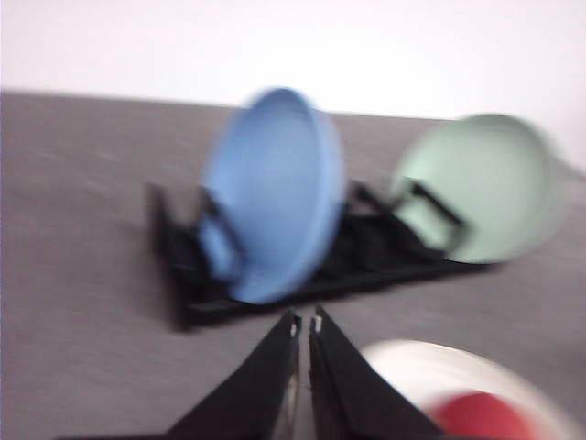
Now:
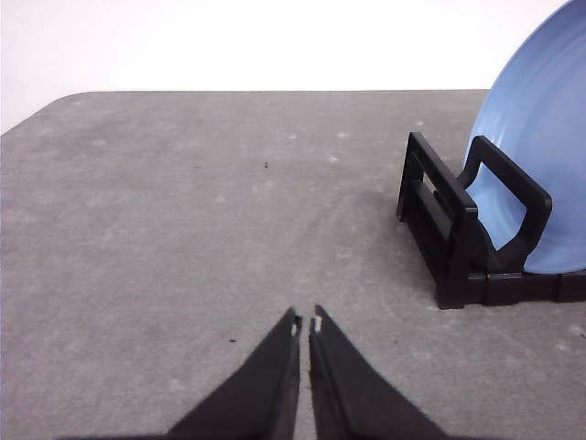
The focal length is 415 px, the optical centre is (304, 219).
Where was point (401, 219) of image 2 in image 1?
[152, 253]
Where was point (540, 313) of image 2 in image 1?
[251, 325]
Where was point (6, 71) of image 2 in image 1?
out of view
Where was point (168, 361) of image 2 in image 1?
out of view
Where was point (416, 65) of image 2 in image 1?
[185, 77]
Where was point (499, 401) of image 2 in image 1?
hidden
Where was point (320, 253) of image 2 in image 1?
[72, 296]
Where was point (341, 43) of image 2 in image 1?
[106, 50]
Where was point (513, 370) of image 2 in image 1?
[222, 378]
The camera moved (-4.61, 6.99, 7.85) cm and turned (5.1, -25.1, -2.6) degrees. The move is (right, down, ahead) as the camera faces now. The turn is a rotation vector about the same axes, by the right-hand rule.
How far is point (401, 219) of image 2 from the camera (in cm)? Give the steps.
In image 1: (152, 253)
Lens distortion: small
Corrected for the turn = (152, 253) rotated by (-5.1, 25.1, 2.6) degrees = (338, 285)
Disparity in y = 285 - 219 = 66 px
Pixels from centre = 285 - 219 = 66 px
Depth = (focal length * move down - pixels from centre * move ahead) / disparity = (415 * 6.99 - 66 * 7.85) / 66 = (2900.85 - 518.1) / 66 = 2382.75 / 66 = 36.1 cm
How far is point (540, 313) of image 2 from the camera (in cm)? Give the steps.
In image 1: (251, 325)
Lens distortion: small
Corrected for the turn = (251, 325) rotated by (-5.1, 25.1, 2.6) degrees = (432, 373)
Disparity in x = 432 - 540 = -108 px
Pixels from centre = 432 - 304 = 128 px
Depth = (focal length * move right - pixels from centre * move ahead) / disparity = (415 * (-4.61) - 128 * 7.85) / (-108) = (-1913.15 - 1004.8) / (-108) = -2917.95 / (-108) = 27.0 cm
